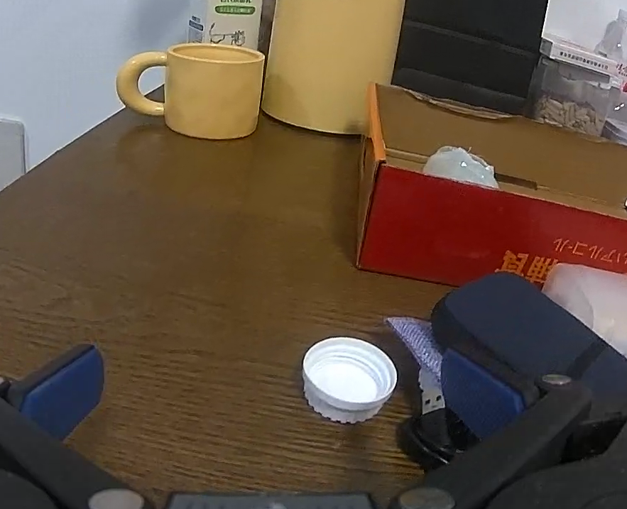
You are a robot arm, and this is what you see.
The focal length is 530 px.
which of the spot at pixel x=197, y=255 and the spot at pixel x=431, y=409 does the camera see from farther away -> the spot at pixel x=197, y=255
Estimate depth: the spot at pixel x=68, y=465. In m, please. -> 0.066 meters
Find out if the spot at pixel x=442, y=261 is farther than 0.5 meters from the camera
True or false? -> false
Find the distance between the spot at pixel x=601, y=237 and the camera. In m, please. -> 0.296 meters
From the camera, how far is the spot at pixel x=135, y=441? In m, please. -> 0.192 meters
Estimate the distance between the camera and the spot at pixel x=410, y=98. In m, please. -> 0.485 meters
